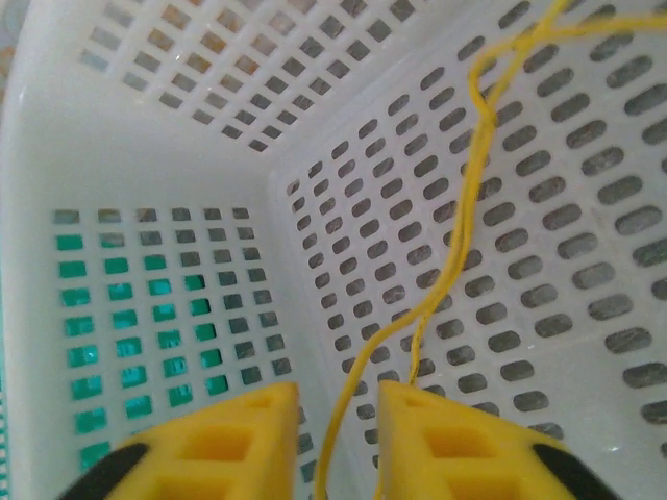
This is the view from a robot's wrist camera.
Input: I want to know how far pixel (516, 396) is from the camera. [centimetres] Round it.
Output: ~13 centimetres
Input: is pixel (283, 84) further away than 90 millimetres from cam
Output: Yes
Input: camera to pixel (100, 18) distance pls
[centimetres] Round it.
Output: ~13 centimetres
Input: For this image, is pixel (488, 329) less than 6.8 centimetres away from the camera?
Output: No
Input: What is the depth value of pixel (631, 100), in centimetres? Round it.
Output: ~11 centimetres
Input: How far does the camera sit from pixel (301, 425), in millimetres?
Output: ~164 millimetres
